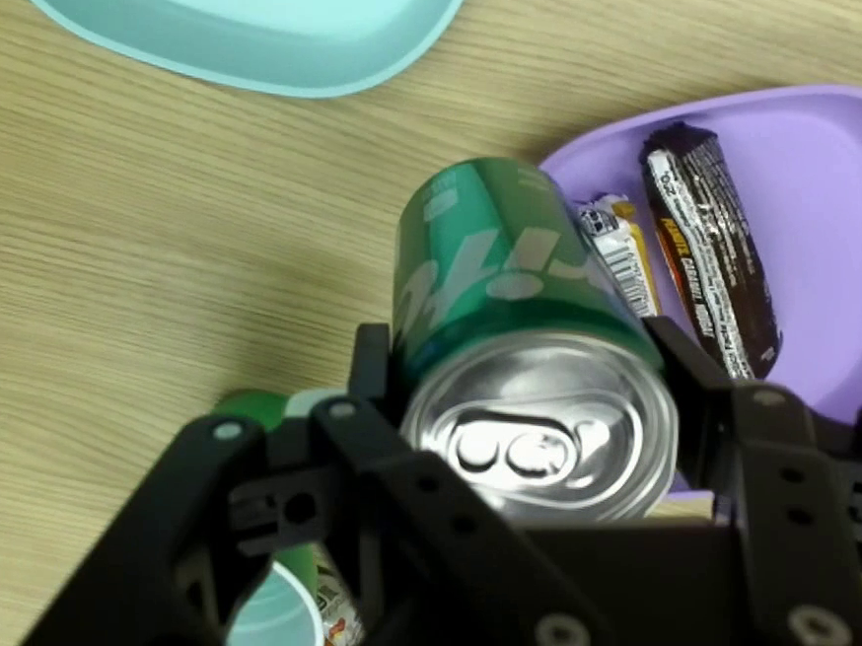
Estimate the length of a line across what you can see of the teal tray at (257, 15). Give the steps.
True span ≈ 14.8 cm
Opposite edges: (49, 17), (453, 17)
Apparent span = 453 - 49 = 404 px
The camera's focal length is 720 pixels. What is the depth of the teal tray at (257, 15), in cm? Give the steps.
Distance from the camera = focal length × true span / apparent span = 720 × 14.8 / 404 = 26.4 cm
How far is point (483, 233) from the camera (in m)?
0.16
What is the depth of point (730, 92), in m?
0.30
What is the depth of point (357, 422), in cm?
11.7
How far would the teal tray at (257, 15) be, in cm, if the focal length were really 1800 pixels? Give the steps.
Distance from the camera = focal length × true span / apparent span = 1800 × 14.8 / 404 = 65.9 cm
